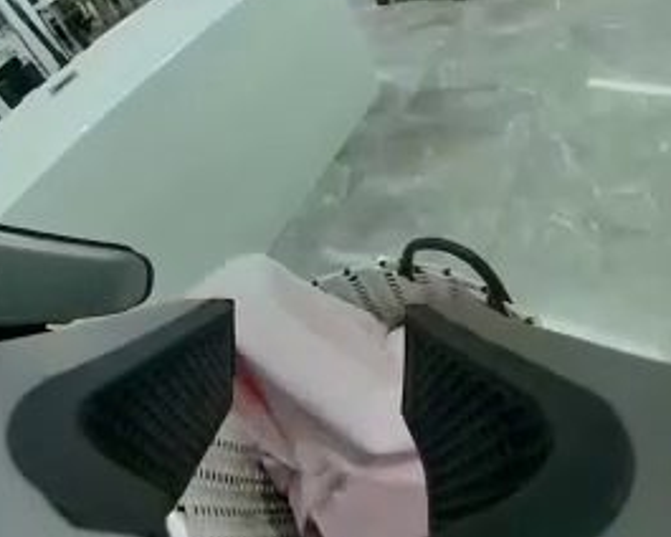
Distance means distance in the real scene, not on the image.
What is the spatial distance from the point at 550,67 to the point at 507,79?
14.5 cm

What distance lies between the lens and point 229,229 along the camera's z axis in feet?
2.89

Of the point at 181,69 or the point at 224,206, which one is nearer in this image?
the point at 181,69

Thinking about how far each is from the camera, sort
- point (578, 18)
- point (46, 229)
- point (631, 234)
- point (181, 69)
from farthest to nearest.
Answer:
point (578, 18), point (631, 234), point (181, 69), point (46, 229)

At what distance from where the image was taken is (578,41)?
989mm

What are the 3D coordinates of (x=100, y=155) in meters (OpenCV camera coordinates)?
(-0.407, -0.168, 0.578)

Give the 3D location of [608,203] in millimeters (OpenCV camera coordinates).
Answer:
(595, -98, 754)

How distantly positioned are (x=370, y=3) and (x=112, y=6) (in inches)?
114.13

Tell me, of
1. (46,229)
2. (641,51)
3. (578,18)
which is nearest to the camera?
(46,229)

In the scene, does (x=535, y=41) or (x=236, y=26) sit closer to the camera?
(x=236, y=26)

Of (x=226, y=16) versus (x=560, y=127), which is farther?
(x=560, y=127)

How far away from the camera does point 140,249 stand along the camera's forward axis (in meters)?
0.72

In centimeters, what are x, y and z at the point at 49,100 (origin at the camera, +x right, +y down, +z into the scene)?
(-79.8, -40.1, 82.8)

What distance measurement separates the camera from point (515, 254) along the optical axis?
79.1 centimetres

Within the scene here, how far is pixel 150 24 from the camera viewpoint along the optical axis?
0.90m

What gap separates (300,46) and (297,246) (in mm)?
513

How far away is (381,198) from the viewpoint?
0.98 meters

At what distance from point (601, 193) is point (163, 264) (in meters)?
0.95

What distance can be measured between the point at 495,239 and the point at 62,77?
1296mm

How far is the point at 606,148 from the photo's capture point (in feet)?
2.65

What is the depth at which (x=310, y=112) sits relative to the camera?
95.9cm

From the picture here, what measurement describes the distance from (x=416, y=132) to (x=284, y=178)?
404 millimetres

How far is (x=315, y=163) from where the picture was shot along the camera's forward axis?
1046mm
